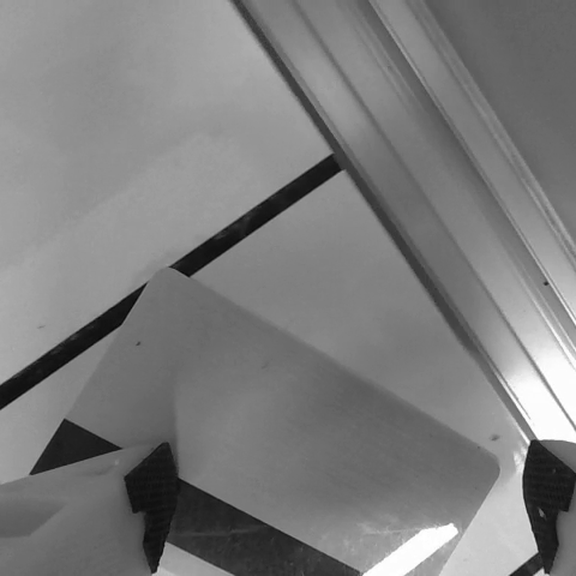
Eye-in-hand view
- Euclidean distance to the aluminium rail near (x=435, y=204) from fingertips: 2 inches.
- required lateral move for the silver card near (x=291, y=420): Left.
